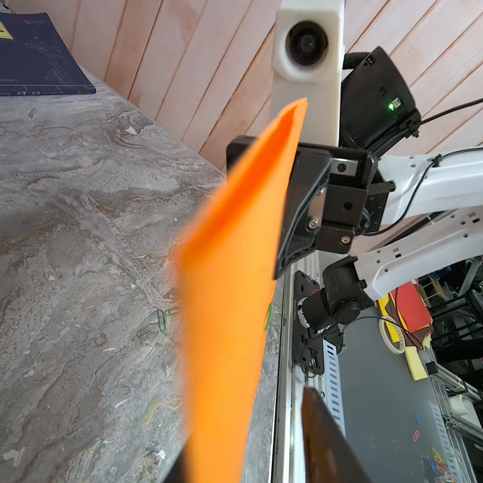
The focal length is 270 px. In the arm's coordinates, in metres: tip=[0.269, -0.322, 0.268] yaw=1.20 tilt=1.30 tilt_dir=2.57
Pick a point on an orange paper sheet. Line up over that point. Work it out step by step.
Orange paper sheet: at (216, 413)
Spot straight below the gripper: (104, 477)
Offset right in the image ~ -0.031 m (measured parallel to the ground, though from here the point appears right of the landing spot)
Offset up in the image ~ -0.013 m (measured parallel to the ground, though from here the point appears above the landing spot)
Image right, in the arm's axes = (cos(yaw), sin(yaw)) = (cos(1.20), sin(1.20)) = (0.362, 0.932)
Image up, in the arm's axes = (-sin(yaw), cos(yaw)) = (-0.932, 0.362)
Move = offset right * image right + offset up * image up = -0.031 * (0.362, 0.932) + (-0.013) * (-0.932, 0.362) = (0.001, -0.034) m
Target = tip + move = (0.269, -0.322) + (0.001, -0.034) = (0.270, -0.356) m
Length of the move = sqrt(0.001**2 + (-0.034)**2) = 0.034 m
Lined up already (within 0.02 m)? 0.034 >= 0.02, so no
